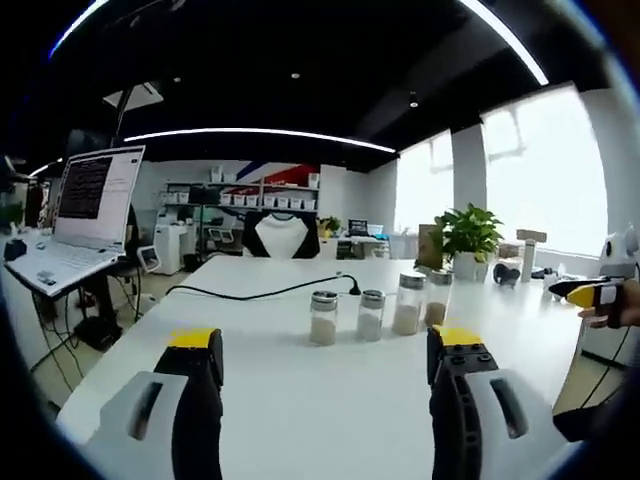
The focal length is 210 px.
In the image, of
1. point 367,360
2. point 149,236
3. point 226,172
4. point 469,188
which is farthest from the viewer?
point 226,172

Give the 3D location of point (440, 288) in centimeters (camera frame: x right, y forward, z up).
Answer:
(23.9, 38.6, -10.6)

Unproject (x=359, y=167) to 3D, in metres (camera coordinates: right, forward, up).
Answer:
(0.896, 5.450, 1.916)

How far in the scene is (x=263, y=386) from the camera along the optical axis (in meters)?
0.21

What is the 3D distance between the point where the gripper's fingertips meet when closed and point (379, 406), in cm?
17.4

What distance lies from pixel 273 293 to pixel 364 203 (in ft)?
17.12

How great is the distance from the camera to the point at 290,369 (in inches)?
10.02

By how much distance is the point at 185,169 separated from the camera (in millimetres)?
4235

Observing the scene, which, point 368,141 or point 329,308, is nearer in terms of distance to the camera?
point 329,308

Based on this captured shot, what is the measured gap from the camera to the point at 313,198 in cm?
517.7

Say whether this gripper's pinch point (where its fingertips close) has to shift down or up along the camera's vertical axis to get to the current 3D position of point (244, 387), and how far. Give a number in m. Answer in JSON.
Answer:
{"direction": "down", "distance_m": 0.136}

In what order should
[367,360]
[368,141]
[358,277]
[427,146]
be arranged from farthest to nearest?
[368,141], [427,146], [358,277], [367,360]

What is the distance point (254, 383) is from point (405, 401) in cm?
19.2

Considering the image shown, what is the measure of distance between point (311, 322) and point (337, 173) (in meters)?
5.30

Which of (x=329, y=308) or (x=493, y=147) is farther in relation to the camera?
(x=493, y=147)

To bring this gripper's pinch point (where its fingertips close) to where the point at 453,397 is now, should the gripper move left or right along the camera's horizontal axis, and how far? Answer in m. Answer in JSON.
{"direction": "right", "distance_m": 0.047}

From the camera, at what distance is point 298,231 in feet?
4.20

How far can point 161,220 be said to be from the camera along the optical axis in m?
3.82

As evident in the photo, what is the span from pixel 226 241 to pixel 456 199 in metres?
4.46

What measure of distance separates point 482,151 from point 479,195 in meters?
0.61

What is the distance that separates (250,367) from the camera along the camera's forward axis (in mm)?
242

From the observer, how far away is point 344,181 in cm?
535.1

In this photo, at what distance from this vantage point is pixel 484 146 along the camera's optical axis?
199.8 cm

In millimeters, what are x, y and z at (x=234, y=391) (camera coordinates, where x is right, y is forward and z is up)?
(-112, 187, -186)

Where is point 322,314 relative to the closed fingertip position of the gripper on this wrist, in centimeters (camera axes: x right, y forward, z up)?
(-0.4, 20.0, -7.3)

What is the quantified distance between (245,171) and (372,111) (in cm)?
340.0

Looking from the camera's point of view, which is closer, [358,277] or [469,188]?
[358,277]
